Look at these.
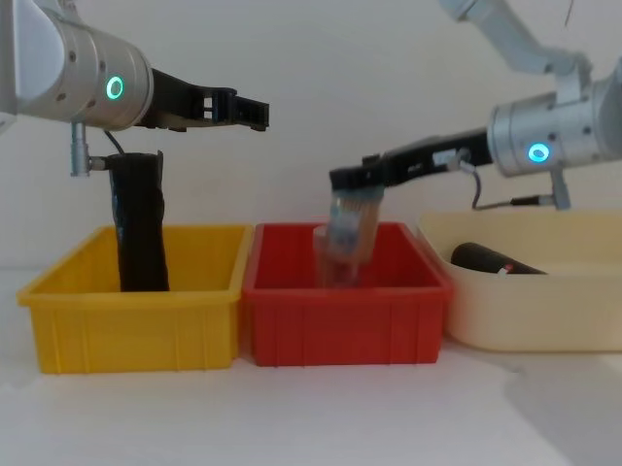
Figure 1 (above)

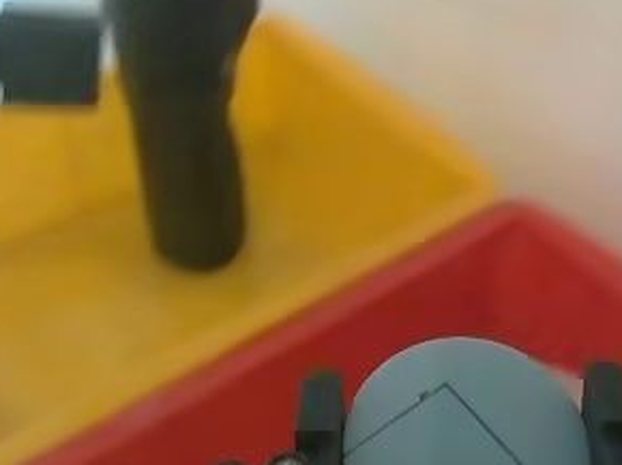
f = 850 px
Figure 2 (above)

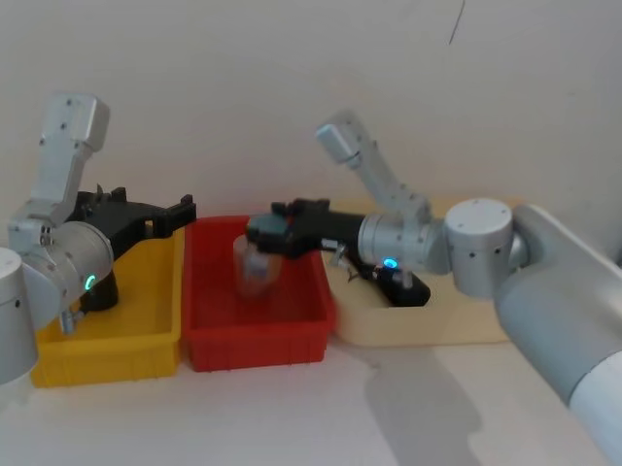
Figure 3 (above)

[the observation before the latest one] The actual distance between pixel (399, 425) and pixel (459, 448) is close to 1.2 cm.
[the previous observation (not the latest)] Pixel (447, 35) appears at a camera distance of 43.3 cm.
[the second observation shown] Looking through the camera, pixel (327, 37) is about 50.2 cm away.
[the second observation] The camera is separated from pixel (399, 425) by 15.9 cm.
